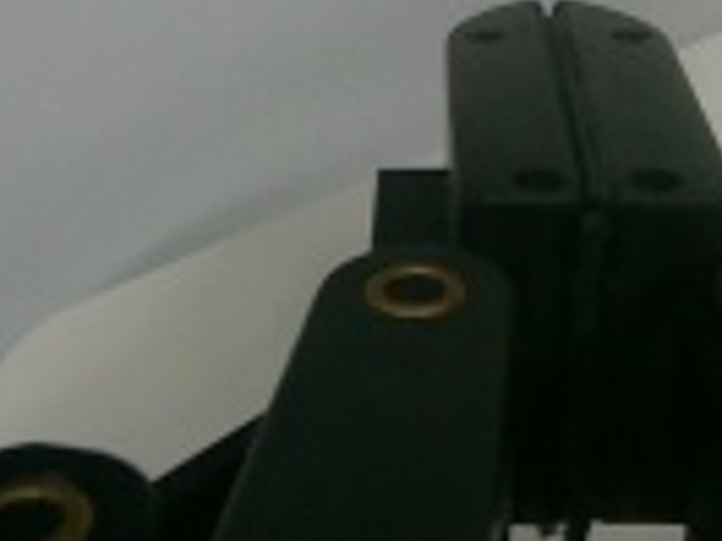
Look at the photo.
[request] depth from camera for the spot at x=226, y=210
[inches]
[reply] Around 6.5 inches
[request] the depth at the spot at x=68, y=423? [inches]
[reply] Around 5.1 inches
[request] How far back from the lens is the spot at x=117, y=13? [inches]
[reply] Around 6.9 inches
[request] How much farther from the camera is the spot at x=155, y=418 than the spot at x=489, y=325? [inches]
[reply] Around 2.1 inches
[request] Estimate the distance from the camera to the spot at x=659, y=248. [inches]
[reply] Around 3.2 inches
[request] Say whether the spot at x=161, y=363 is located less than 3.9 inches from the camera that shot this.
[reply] No
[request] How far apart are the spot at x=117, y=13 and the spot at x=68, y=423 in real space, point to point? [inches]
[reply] Around 2.8 inches
